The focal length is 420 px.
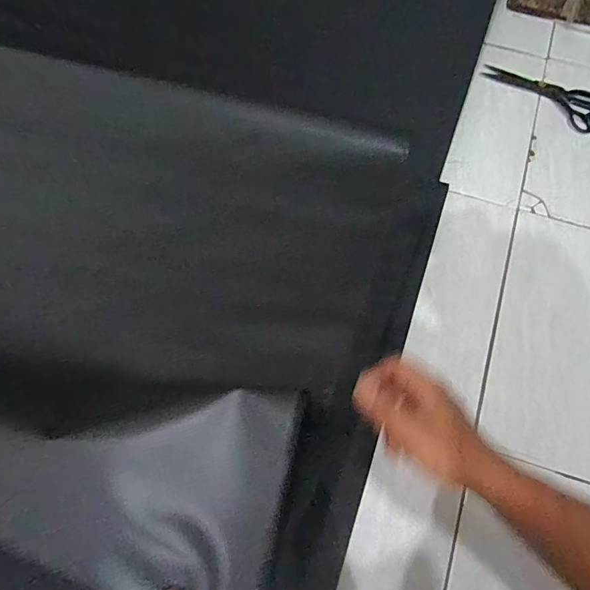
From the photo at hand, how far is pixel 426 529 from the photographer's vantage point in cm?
48.3

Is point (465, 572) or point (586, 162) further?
point (586, 162)

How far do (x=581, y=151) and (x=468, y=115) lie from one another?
0.208 m

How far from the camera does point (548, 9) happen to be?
858 mm

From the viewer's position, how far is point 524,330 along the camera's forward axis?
587mm

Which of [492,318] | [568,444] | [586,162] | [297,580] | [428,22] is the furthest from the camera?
[428,22]

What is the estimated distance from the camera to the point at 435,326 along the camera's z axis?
59.6 cm

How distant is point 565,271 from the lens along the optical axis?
621mm

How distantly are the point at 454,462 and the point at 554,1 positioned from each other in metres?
0.980

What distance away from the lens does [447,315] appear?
0.605 metres

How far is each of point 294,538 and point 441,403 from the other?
0.259 m

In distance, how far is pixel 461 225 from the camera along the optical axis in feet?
2.200

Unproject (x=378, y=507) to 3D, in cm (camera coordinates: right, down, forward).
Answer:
(10.4, 26.2, 49.4)

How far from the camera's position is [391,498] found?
0.497m

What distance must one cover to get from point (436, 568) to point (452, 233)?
0.474 metres

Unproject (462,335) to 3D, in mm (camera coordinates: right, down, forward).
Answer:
(245, 60, 588)

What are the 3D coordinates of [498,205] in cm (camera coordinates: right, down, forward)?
(34.1, -14.7, 68.2)

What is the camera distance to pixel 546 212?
0.669 meters

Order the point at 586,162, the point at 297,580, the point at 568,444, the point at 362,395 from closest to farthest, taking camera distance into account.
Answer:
the point at 362,395 → the point at 297,580 → the point at 568,444 → the point at 586,162

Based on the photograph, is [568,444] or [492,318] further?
[492,318]

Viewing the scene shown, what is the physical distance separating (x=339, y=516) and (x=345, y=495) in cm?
2.5

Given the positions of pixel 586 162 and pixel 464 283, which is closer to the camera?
pixel 464 283

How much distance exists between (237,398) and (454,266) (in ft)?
1.471
